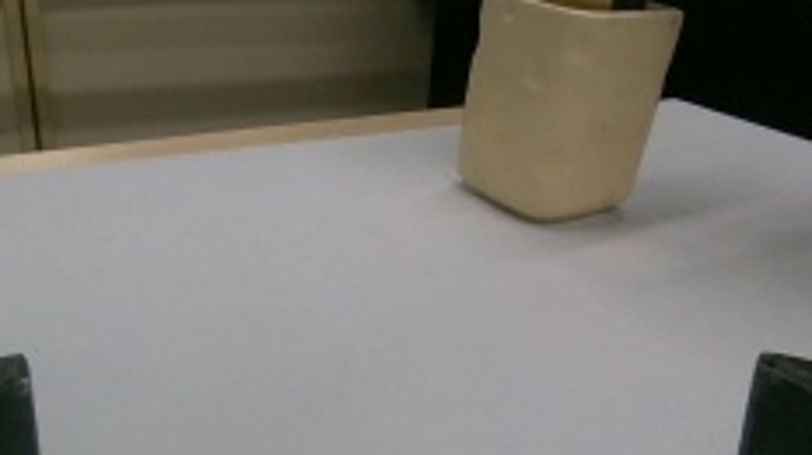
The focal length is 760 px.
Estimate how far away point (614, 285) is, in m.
0.36
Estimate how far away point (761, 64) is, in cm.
92.8
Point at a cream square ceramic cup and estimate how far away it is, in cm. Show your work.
Position in the image: (572, 57)
Endpoints: (471, 88), (650, 120)
Span in the image = sqrt((650 - 471)^2 + (120 - 88)^2) = 182 px
Actual span ≈ 9.5 cm
Depth = focal length * actual span / span in the image = 760 * 9.5 / 182 = 39.7 cm
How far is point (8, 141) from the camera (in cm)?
148.3
